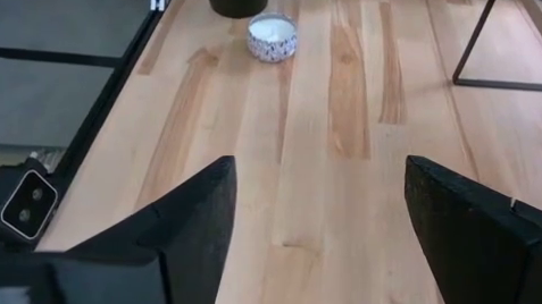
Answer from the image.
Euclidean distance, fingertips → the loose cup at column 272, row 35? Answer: The Euclidean distance from the gripper fingertips to the loose cup at column 272, row 35 is 13.5 inches.
